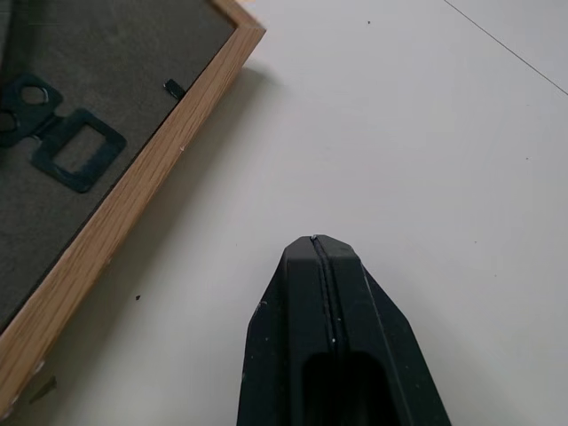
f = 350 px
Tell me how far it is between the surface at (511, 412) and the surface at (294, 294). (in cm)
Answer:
8.2
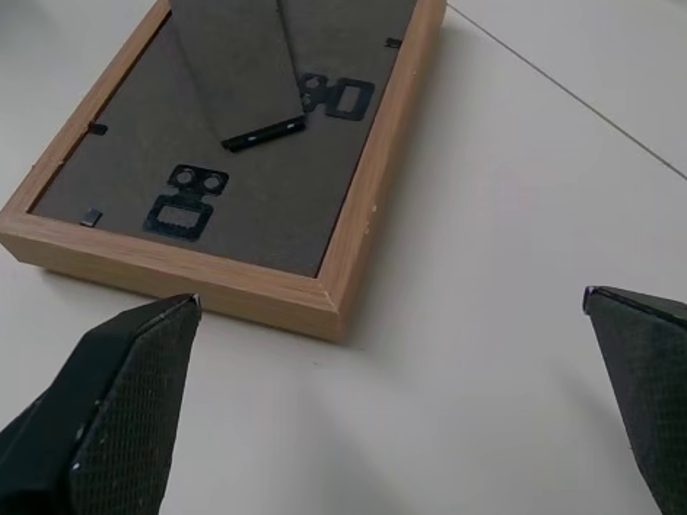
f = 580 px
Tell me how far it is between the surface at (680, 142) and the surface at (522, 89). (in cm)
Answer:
6.0
